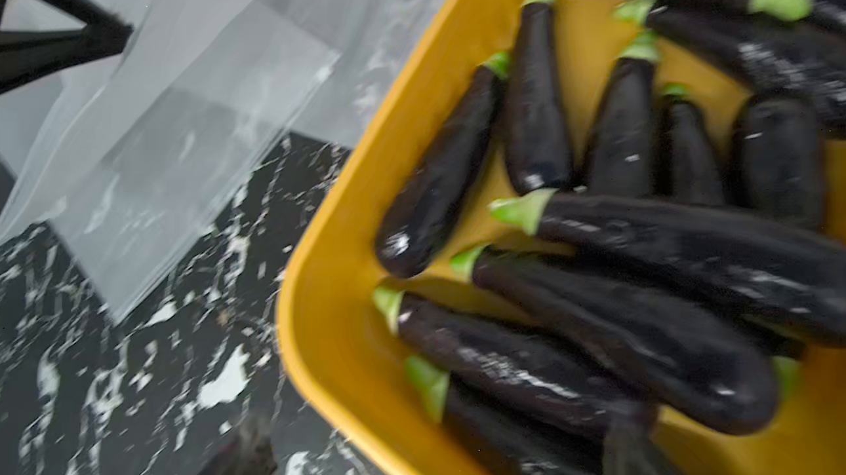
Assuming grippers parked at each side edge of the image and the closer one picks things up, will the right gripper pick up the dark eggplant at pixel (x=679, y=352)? Yes
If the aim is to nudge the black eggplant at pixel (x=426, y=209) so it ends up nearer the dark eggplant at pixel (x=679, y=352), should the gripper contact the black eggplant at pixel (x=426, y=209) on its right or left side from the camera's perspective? Left
